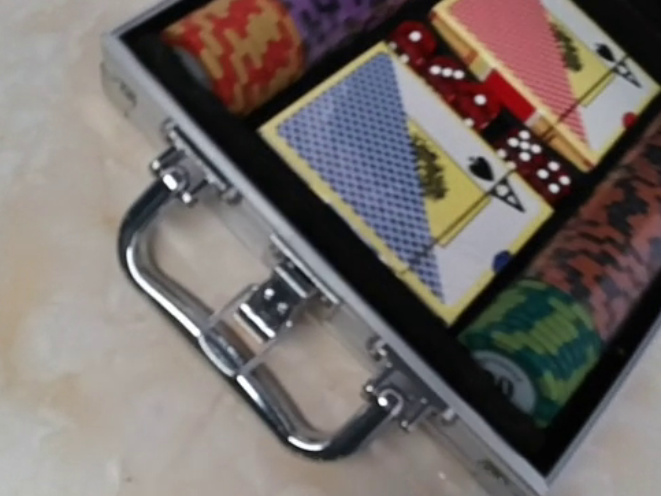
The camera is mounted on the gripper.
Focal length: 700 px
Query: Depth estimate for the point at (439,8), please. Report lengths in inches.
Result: 10.7
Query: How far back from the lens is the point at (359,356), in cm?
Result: 22.7
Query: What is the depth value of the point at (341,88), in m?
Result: 0.242
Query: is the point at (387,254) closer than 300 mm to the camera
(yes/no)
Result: yes
